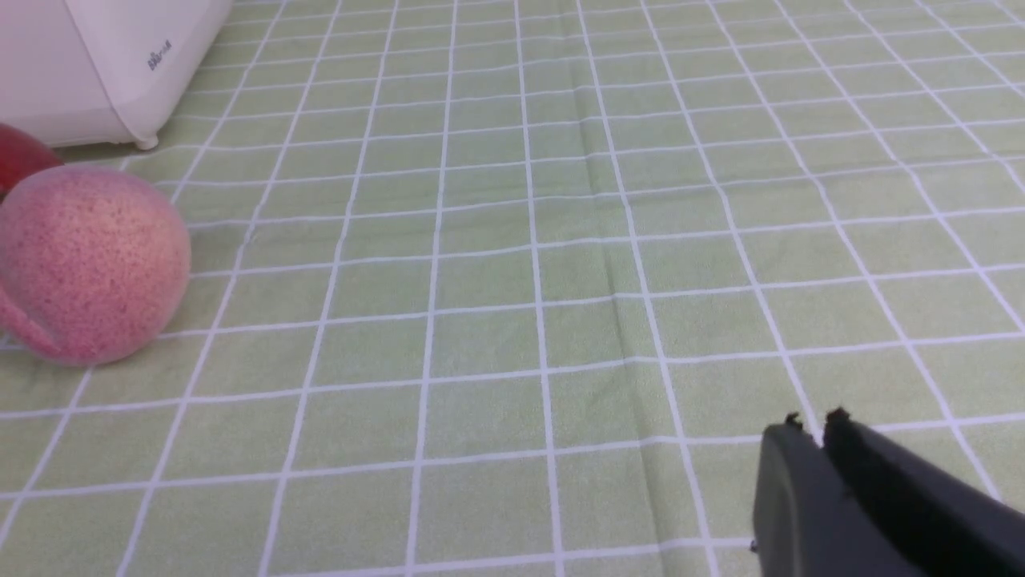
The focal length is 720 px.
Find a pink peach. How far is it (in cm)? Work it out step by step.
Pixel: (94, 233)
Edge pixels: (95, 167), (95, 363)
Apparent span = 363 - 167 = 196 px
Real span: about 7.8 cm
Depth = focal length * real span / apparent span = 720 * 7.8 / 196 = 28.7 cm
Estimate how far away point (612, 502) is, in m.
0.245
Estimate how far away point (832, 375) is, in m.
0.277
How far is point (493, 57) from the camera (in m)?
0.499
